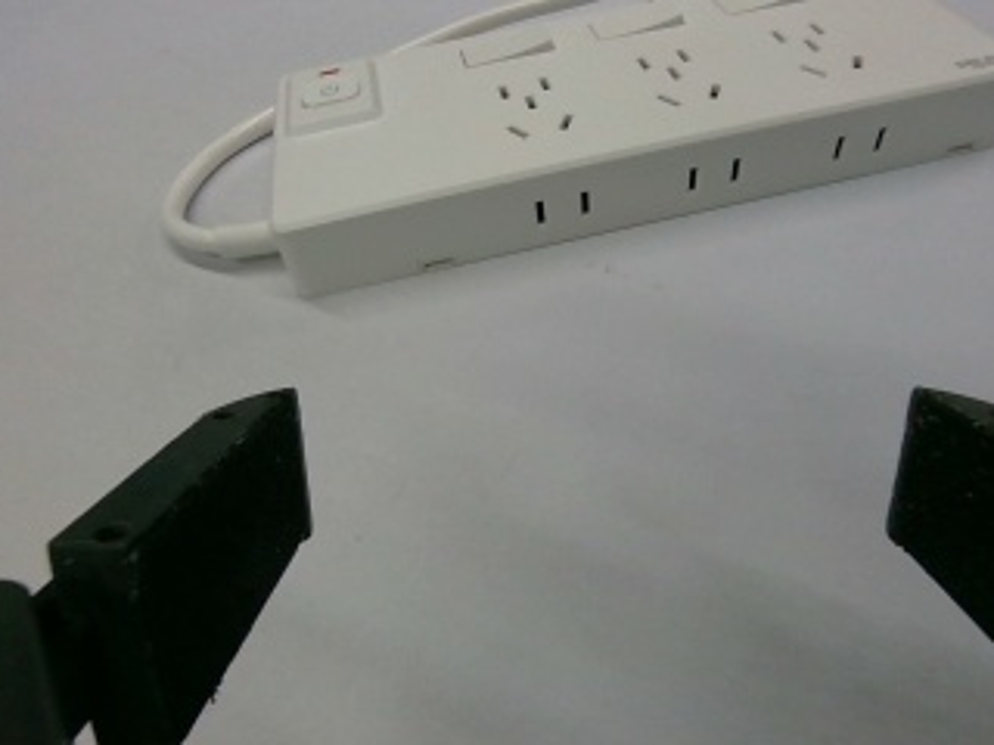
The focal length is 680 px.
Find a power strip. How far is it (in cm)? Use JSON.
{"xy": [520, 138], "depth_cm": 18.6}
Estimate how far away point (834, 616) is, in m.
0.121
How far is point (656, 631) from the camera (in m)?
0.122
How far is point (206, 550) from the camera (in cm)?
7.0
